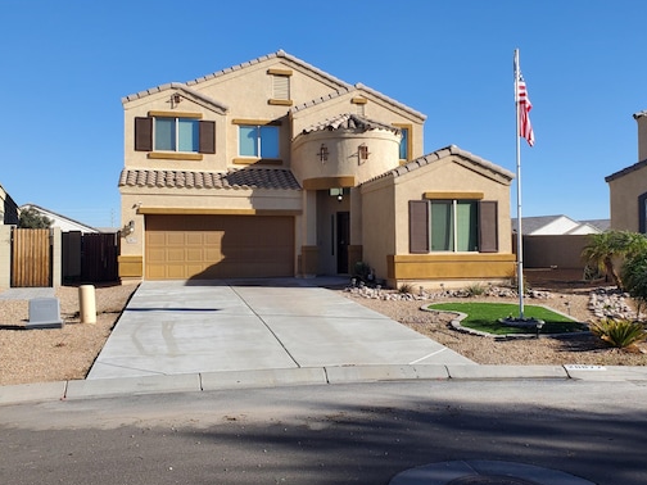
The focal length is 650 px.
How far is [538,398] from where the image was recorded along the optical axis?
7872 millimetres

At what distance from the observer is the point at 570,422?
6.76 m

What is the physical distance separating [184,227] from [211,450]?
18021 mm

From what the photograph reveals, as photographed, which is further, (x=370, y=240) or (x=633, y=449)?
(x=370, y=240)

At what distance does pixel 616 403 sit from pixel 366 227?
47.5ft

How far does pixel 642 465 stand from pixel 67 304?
49.0 ft

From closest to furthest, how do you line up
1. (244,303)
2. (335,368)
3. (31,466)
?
(31,466)
(335,368)
(244,303)

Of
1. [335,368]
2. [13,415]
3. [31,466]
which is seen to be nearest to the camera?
[31,466]

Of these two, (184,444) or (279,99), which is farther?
(279,99)

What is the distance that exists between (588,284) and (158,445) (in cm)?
1775

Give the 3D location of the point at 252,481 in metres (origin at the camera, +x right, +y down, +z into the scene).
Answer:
(-0.55, 1.85, 5.09)

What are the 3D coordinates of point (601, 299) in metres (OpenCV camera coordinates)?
(7.21, 1.48, 16.68)

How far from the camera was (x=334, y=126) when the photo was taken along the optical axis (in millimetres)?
22393

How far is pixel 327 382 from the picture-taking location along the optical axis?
8879mm

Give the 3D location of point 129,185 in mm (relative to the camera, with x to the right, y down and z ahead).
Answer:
(-6513, -1921, 22114)

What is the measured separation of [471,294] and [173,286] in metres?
9.25

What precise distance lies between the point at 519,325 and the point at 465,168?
8151 mm

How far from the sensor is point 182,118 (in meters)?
24.2

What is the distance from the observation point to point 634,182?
2088cm

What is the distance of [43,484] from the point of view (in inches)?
202

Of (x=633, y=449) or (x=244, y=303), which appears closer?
(x=633, y=449)

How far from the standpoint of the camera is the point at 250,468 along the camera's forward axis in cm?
538

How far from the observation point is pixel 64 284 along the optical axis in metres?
22.9
